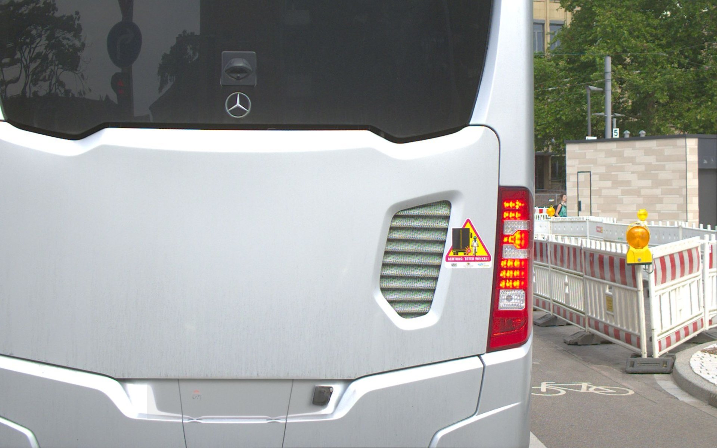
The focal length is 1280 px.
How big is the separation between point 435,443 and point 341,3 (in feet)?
5.98

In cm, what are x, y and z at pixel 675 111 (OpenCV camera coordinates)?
(1866, -627, 7473)

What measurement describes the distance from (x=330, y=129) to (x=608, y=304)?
8251 millimetres

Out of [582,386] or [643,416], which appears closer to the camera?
[643,416]

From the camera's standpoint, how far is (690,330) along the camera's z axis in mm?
12211

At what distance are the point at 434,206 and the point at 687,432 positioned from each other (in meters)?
4.08

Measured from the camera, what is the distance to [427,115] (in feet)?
17.2

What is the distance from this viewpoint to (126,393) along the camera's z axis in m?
5.21

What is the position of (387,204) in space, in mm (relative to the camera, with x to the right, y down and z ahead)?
(131, -65, 5441)

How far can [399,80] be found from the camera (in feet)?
17.0

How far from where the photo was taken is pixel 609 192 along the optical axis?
30.7 meters

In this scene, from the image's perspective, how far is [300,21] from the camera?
5.12 metres

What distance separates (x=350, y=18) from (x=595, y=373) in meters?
6.92

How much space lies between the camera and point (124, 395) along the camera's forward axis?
204 inches

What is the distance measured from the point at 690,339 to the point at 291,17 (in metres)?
8.07

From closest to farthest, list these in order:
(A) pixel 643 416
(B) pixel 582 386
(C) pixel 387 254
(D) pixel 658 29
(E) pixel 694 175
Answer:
(C) pixel 387 254 → (A) pixel 643 416 → (B) pixel 582 386 → (E) pixel 694 175 → (D) pixel 658 29

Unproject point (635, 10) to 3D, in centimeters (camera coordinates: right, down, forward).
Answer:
(1624, -1207, 7429)

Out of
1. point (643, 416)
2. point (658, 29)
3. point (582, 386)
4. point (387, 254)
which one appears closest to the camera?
point (387, 254)

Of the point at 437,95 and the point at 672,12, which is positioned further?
the point at 672,12

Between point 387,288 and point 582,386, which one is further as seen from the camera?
point 582,386

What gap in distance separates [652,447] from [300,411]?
350cm

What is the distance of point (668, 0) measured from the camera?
79754 millimetres

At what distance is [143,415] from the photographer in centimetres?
518
